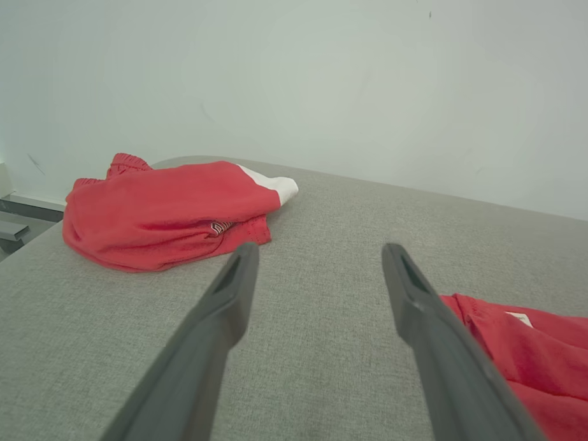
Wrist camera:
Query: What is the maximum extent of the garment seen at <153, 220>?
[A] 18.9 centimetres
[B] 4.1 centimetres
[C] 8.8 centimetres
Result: A
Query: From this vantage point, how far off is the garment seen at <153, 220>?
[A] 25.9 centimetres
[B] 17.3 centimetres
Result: A
